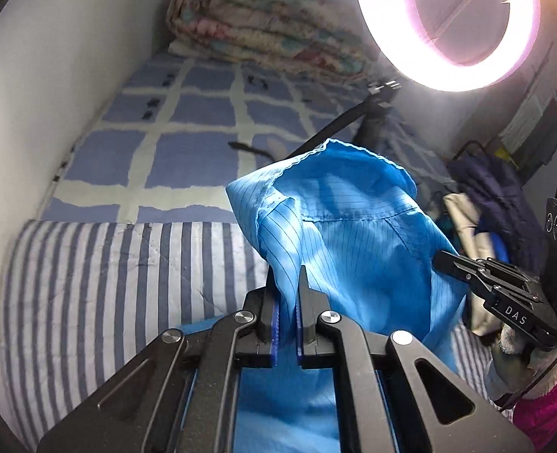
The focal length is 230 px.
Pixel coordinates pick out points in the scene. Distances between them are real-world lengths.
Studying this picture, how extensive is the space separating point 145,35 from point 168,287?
0.624 meters

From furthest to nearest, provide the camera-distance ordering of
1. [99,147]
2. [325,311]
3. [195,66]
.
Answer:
[195,66], [99,147], [325,311]

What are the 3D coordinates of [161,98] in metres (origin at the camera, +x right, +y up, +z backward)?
(-0.236, 0.250, -0.372)

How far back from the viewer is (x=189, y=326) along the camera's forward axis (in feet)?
0.549

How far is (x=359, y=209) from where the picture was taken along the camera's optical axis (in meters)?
0.168

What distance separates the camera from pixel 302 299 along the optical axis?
0.090m

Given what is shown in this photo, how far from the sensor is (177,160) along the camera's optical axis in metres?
0.292

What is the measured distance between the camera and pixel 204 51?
1.775 feet

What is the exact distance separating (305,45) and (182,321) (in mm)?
822

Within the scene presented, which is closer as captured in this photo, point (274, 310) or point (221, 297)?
point (274, 310)

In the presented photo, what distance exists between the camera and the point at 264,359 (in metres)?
0.068

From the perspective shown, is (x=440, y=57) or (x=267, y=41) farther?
(x=267, y=41)

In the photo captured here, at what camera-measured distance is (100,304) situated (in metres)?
0.152

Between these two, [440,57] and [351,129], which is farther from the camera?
[351,129]

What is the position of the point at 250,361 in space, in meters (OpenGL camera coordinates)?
(-0.009, -0.045, -0.068)

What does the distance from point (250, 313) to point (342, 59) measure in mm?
907

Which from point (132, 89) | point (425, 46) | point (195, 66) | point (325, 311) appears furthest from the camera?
point (195, 66)

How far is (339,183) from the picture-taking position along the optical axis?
0.541 ft

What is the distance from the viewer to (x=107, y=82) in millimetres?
296

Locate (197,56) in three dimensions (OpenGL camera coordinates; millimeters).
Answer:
(-255, 517, -544)

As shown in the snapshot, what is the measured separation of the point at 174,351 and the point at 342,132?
0.550 meters

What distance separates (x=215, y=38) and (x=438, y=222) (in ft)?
2.516

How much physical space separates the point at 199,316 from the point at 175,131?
288 millimetres
